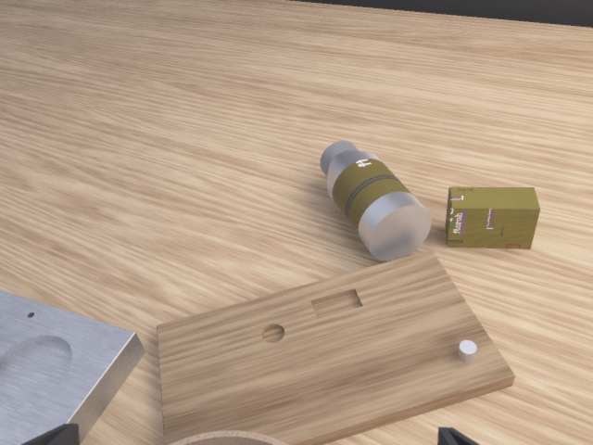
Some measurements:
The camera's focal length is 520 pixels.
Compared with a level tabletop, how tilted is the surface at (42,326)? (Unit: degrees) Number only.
0
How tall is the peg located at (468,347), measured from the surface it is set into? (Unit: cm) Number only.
0.8
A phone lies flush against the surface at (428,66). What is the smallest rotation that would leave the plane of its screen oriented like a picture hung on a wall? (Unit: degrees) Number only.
90
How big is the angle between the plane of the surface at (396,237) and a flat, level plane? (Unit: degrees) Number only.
90
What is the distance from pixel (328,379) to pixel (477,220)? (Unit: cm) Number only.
13.5
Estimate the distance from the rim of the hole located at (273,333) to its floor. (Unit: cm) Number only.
0.4
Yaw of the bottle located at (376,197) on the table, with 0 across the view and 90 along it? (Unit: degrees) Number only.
69
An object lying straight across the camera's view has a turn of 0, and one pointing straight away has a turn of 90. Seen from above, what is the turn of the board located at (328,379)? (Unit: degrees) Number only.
14
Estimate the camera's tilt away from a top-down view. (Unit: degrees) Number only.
49
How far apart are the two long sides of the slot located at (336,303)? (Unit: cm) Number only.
1.4
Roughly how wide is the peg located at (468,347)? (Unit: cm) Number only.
0.8
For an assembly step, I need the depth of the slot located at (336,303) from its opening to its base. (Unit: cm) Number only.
0.4
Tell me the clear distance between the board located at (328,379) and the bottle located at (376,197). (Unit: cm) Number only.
0.6
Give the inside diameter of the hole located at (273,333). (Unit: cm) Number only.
1.3
